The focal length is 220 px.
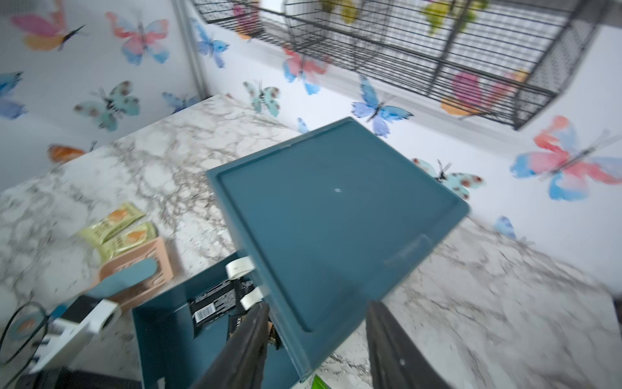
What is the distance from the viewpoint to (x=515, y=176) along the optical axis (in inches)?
16.31

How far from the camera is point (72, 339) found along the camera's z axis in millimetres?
248

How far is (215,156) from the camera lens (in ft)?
1.86

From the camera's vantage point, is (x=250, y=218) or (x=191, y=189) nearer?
(x=250, y=218)

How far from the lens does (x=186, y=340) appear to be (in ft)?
1.03

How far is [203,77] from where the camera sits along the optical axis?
2.545 feet

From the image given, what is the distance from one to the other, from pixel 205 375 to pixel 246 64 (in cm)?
73.7

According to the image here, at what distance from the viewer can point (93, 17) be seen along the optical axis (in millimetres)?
502

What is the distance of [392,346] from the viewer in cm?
7.3

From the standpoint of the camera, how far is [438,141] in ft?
1.52

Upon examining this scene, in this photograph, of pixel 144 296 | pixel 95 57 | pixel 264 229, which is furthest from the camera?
pixel 95 57

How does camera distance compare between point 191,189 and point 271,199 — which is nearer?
point 271,199

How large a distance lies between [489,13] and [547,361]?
49.9 centimetres

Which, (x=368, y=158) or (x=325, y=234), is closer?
(x=325, y=234)

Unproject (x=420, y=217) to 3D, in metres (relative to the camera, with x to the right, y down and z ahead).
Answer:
(0.101, 0.021, 0.203)

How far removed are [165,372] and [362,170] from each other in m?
0.35

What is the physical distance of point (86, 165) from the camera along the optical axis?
1.659 ft

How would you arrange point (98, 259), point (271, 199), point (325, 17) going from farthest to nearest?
point (325, 17)
point (98, 259)
point (271, 199)

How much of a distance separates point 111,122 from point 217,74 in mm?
334

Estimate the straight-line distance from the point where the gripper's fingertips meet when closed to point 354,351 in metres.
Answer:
0.29

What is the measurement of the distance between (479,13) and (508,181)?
0.28 metres

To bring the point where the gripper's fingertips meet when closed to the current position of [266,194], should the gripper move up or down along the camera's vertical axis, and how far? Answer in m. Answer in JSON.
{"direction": "up", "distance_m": 0.050}

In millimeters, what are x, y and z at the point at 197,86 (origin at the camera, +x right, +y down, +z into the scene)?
(-412, -355, 774)

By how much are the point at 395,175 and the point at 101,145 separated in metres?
0.80

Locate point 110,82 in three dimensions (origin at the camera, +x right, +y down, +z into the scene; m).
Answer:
(-0.538, -0.275, 0.578)

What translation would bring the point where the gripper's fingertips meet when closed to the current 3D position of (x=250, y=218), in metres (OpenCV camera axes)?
(-0.055, -0.031, 0.095)

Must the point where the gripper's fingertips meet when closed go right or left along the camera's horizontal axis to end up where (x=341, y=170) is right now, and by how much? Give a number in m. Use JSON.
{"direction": "right", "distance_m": 0.031}
